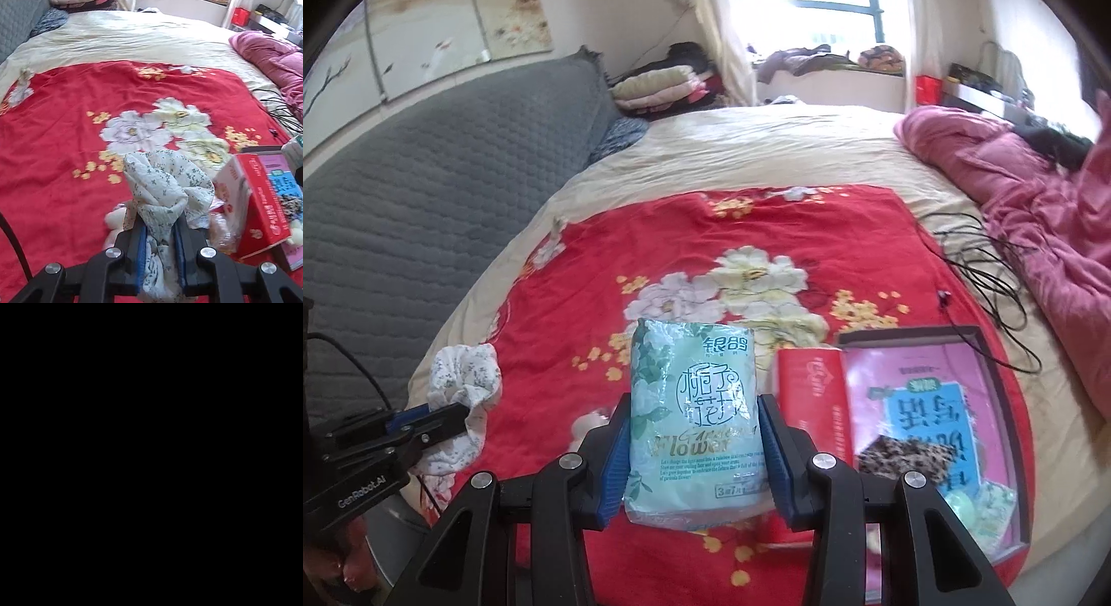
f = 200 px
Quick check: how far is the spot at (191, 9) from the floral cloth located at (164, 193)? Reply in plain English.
The distance separating the spot at (191, 9) and the floral cloth located at (164, 193) is roughly 123.8 in.

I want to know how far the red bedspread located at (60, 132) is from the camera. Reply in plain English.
Along the camera's viewing axis, the red bedspread located at (60, 132) is 16.9 in out.

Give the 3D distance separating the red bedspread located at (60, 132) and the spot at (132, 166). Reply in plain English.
The distance from the red bedspread located at (60, 132) to the spot at (132, 166) is 15.1 in.

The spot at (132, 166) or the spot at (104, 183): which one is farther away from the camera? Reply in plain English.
Measured from the camera, the farther of the spot at (132, 166) and the spot at (104, 183) is the spot at (104, 183).

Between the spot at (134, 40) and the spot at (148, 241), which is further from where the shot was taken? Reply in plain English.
Of the spot at (148, 241) and the spot at (134, 40), the one with the larger depth is the spot at (134, 40).

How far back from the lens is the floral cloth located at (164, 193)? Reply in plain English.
The camera is separated from the floral cloth located at (164, 193) by 4.1 in.

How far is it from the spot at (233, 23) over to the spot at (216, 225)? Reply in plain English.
The distance of the spot at (233, 23) from the spot at (216, 225) is about 124.8 in.

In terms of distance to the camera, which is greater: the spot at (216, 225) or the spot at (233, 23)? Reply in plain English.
In terms of distance to the camera, between the spot at (216, 225) and the spot at (233, 23) the larger belongs to the spot at (233, 23).

